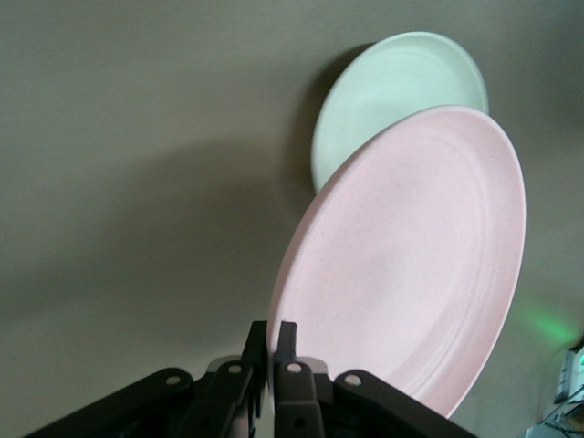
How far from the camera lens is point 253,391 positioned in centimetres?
12.0

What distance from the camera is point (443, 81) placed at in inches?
13.35

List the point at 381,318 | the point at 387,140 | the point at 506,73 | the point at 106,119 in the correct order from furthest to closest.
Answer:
the point at 506,73 → the point at 106,119 → the point at 381,318 → the point at 387,140

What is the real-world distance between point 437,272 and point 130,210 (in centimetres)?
23.0

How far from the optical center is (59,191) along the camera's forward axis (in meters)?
0.26

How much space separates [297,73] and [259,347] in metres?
0.24

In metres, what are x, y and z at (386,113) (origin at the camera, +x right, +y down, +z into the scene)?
(0.086, -0.102, 0.330)

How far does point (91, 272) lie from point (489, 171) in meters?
0.29

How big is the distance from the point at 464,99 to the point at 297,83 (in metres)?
0.18

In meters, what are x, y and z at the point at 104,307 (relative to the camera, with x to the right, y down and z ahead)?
(-0.162, 0.071, 0.298)

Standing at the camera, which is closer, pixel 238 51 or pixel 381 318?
pixel 381 318

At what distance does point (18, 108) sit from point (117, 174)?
0.07 m

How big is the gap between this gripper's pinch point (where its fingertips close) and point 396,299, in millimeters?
77

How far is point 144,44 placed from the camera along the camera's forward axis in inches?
9.69

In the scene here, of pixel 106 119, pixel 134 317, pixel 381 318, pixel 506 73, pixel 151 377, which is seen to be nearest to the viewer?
pixel 151 377

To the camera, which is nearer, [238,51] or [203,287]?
[238,51]

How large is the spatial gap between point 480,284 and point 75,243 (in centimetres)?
29.3

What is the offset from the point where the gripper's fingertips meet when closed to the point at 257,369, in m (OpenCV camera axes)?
(-0.003, -0.010, -0.037)

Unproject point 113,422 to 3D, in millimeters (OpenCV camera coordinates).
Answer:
(-47, 52, 91)

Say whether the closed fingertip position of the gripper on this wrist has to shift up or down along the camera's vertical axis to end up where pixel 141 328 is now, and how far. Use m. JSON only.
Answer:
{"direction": "down", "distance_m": 0.034}

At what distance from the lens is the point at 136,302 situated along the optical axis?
1.010 feet

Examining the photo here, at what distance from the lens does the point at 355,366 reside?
7.70 inches

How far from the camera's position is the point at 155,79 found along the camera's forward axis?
25.6cm

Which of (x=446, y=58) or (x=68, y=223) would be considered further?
(x=446, y=58)

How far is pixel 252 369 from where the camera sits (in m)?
0.12

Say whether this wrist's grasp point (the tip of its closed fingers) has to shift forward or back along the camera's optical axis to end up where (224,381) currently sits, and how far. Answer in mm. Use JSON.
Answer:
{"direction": "back", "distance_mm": 54}

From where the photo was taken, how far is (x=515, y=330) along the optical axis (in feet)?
1.89
